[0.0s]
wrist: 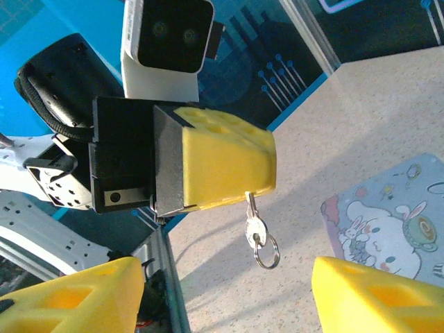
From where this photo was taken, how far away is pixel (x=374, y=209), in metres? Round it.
I'd estimate 0.28 meters.

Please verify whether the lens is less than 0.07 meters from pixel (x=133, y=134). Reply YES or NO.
NO

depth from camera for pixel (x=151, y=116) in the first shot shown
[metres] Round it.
That's 0.15 meters.

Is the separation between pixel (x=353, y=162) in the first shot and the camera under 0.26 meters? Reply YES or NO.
NO

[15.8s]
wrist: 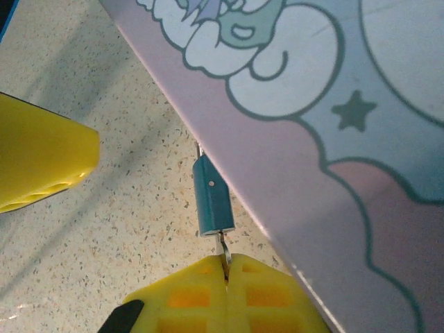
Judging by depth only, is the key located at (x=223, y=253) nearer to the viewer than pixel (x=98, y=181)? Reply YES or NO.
YES

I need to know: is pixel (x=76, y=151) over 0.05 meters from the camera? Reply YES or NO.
YES

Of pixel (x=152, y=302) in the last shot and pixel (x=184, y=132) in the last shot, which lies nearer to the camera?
Should be pixel (x=152, y=302) in the last shot.

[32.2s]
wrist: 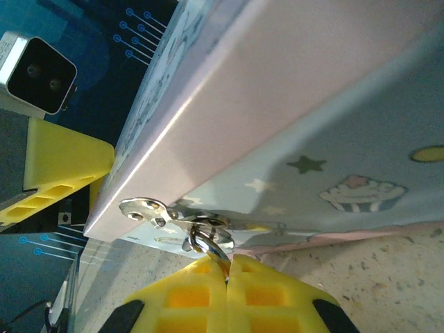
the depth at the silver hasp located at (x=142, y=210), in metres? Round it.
The depth is 0.09 meters.

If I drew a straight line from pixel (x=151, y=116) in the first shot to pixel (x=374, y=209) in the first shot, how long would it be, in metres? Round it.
It comes to 0.24 meters.

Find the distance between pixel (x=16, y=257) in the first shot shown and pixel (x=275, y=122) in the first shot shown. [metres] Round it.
~0.79 meters

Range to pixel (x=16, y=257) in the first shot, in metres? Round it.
Estimated at 0.67 meters.

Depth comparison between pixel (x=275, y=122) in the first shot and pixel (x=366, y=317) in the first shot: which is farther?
Pixel (x=275, y=122) in the first shot lies farther out.

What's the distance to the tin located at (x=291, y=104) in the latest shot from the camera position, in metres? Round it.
It's 0.04 meters away.

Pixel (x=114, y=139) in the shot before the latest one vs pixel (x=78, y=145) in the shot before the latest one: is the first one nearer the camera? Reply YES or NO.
NO

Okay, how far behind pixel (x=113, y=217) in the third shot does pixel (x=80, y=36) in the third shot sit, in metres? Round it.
About 0.54 meters further away.

